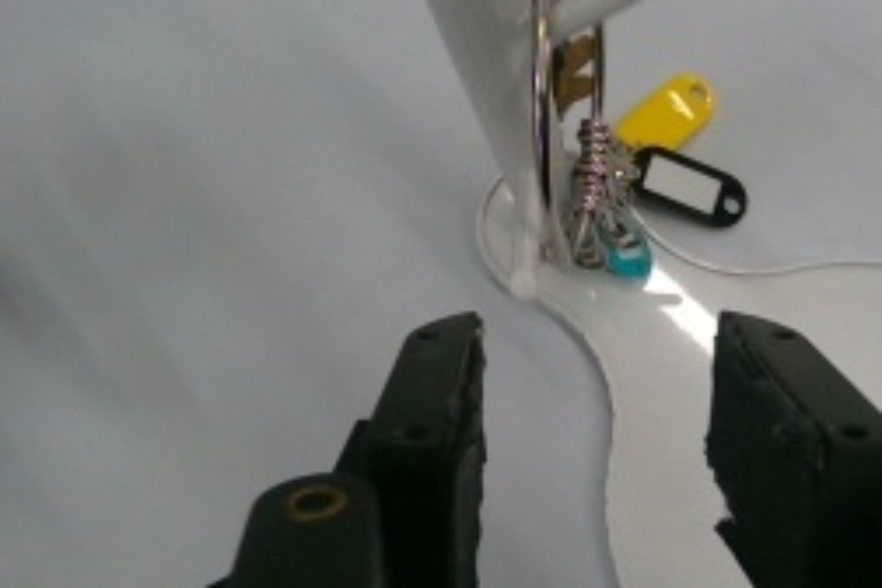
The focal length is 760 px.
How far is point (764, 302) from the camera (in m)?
0.272
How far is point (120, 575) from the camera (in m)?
0.300
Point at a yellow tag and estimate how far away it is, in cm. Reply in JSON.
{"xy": [666, 120], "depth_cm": 29.0}
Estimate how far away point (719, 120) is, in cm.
29.4
